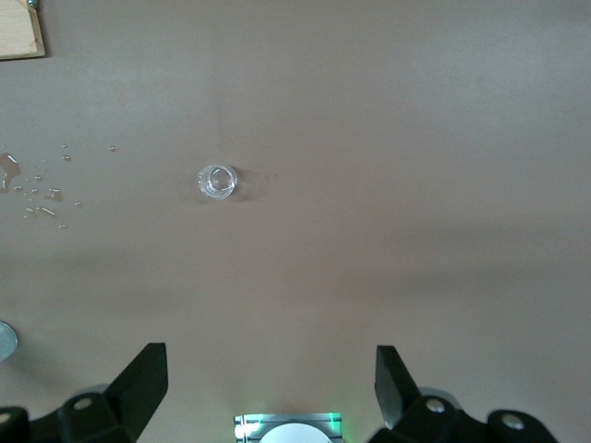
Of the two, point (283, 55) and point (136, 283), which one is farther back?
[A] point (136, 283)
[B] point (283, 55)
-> [A] point (136, 283)
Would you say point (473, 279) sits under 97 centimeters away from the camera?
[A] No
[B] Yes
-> [B] Yes
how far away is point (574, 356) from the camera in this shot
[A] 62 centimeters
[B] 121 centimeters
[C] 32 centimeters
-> [A] 62 centimeters
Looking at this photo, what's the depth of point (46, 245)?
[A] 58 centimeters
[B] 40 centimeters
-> [A] 58 centimeters
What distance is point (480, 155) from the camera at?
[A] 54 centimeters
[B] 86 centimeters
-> [A] 54 centimeters
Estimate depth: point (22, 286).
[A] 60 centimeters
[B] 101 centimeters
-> [A] 60 centimeters
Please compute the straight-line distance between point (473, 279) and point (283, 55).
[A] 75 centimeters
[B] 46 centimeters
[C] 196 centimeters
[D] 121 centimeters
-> [B] 46 centimeters
